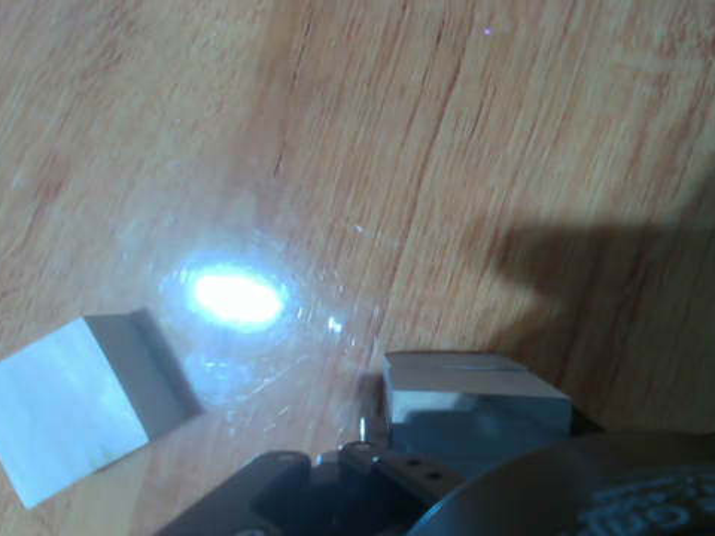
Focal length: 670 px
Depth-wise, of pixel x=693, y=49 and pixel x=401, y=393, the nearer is pixel x=401, y=393.
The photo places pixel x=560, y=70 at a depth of 28.8 centimeters.
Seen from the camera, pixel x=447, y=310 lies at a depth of 28.6 centimeters.
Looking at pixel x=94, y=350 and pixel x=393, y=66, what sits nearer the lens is pixel x=94, y=350.
